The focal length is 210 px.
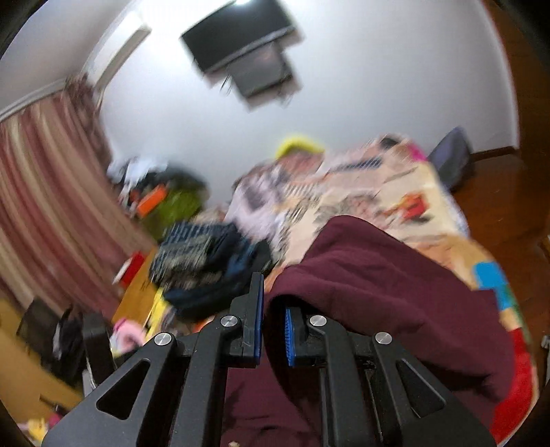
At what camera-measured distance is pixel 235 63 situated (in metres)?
1.071

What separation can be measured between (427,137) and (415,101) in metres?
0.295

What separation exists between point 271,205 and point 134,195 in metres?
1.351

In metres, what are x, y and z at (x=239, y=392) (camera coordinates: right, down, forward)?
(-0.034, 0.187, 0.186)

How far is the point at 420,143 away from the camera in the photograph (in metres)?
1.187

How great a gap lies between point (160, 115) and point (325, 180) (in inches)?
60.93

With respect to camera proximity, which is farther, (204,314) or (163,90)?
(163,90)

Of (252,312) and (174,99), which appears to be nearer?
(252,312)

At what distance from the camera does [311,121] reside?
1319 millimetres

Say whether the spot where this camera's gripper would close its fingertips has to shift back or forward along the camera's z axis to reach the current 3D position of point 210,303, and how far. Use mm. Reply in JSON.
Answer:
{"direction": "forward", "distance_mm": 370}

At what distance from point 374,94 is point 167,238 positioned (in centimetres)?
144.5

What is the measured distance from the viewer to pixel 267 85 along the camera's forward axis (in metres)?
1.146

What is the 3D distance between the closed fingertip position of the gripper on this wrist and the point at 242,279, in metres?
0.355

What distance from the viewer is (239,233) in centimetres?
58.3

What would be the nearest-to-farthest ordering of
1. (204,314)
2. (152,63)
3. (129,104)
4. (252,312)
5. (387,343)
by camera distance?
(387,343) < (252,312) < (204,314) < (152,63) < (129,104)

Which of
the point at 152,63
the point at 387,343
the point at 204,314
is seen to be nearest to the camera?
the point at 387,343

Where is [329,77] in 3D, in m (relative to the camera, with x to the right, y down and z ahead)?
(0.395, -0.975, 1.086)

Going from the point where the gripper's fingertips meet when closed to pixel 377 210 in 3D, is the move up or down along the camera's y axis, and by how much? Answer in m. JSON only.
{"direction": "up", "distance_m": 0.085}

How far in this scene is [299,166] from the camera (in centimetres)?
83.0

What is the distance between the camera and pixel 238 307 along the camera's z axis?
87mm

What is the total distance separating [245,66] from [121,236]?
1591 millimetres

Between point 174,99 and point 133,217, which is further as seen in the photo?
point 133,217

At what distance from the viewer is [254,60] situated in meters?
1.044

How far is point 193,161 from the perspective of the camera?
5.560ft

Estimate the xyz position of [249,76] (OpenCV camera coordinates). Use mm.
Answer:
(-128, -985, 1123)

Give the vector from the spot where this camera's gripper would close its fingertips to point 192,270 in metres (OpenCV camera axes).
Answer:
(-0.174, 0.059, 0.324)

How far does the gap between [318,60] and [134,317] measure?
173.2 centimetres
